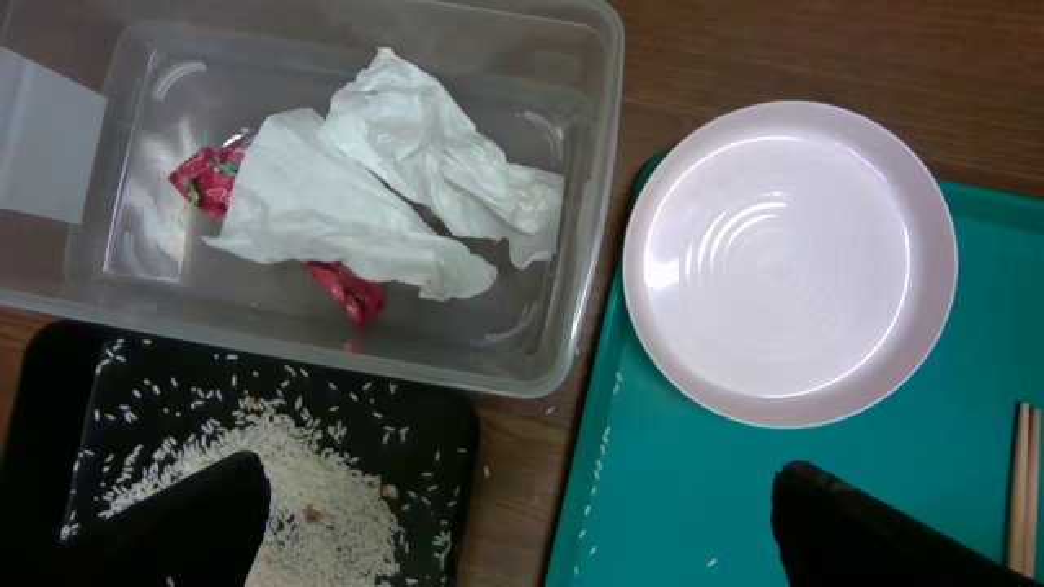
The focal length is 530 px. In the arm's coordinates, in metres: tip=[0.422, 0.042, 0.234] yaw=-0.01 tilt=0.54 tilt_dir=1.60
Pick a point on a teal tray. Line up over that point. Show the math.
Teal tray: pixel (676, 516)
Spot straight below the gripper: (529, 400)
Error right in the picture ~ 0.088 m
Error up in the picture ~ -0.080 m
Picture right, in the arm's axes = (cos(yaw), sin(yaw)) = (cos(-0.01), sin(-0.01)) = (1.000, -0.010)
Picture up, in the arm's axes = (-sin(yaw), cos(yaw)) = (0.010, 1.000)
Move = error right * picture right + error up * picture up = 0.088 * (1.000, -0.010) + (-0.080) * (0.010, 1.000) = (0.087, -0.081) m
Goal = tip + move = (0.422, 0.042) + (0.087, -0.081) = (0.509, -0.039) m
Length of the move = sqrt(0.087**2 + (-0.081)**2) = 0.119 m
Lined up before the move (within 0.02 m)? 0.119 >= 0.02, so no
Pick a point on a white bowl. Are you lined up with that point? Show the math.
White bowl: pixel (791, 245)
Spot straight below the gripper: (529, 400)
Error right in the picture ~ 0.157 m
Error up in the picture ~ 0.085 m
Picture right, in the arm's axes = (cos(yaw), sin(yaw)) = (cos(-0.01), sin(-0.01)) = (1.000, -0.010)
Picture up, in the arm's axes = (-sin(yaw), cos(yaw)) = (0.010, 1.000)
Move = error right * picture right + error up * picture up = 0.157 * (1.000, -0.010) + 0.085 * (0.010, 1.000) = (0.158, 0.083) m
Goal = tip + move = (0.422, 0.042) + (0.158, 0.083) = (0.580, 0.125) m
Length of the move = sqrt(0.158**2 + 0.083**2) = 0.178 m
Lined up (within 0.02 m)? 0.178 >= 0.02, so no
